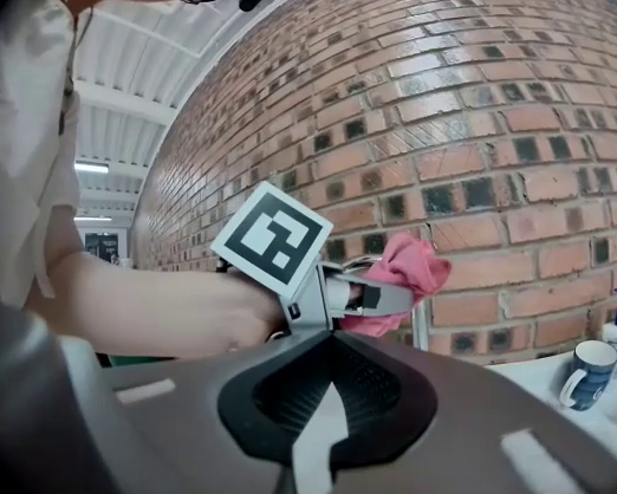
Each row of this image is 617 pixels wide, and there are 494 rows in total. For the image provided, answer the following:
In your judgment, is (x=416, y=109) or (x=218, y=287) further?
(x=416, y=109)

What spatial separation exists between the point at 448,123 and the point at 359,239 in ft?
0.868

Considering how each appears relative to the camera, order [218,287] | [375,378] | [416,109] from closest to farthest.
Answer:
1. [375,378]
2. [218,287]
3. [416,109]

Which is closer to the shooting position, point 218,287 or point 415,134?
point 218,287

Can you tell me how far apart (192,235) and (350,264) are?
83.8 cm

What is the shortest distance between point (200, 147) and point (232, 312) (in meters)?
1.000

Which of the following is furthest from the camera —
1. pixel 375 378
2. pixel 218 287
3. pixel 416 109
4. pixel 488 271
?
pixel 416 109

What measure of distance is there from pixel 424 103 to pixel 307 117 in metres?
0.268

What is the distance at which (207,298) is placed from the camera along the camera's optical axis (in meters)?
0.107

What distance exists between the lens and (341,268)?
12.9 centimetres

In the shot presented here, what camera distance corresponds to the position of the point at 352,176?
321 millimetres

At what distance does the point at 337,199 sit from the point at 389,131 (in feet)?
0.538

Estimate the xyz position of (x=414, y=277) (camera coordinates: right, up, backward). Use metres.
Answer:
(0.106, -0.031, -0.160)

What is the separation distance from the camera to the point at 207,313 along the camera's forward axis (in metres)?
0.105

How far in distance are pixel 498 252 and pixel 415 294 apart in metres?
0.174

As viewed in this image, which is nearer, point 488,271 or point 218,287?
point 218,287

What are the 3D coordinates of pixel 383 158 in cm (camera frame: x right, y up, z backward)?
(13.2, 16.1, -28.4)

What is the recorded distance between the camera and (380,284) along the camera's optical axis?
143 millimetres

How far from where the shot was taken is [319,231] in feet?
0.410

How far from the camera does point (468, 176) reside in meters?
0.201

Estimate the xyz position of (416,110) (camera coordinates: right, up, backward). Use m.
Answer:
(0.189, 0.252, -0.239)

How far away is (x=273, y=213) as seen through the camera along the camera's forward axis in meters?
0.122

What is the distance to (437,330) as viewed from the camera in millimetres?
235
